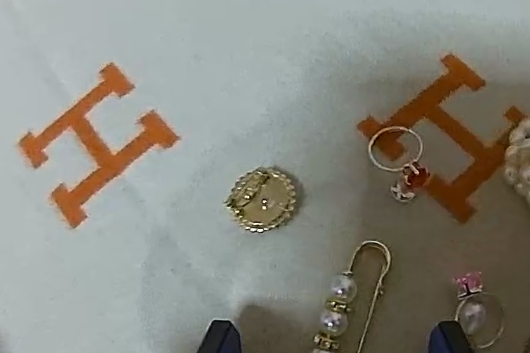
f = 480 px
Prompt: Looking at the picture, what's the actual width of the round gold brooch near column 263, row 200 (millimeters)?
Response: 21

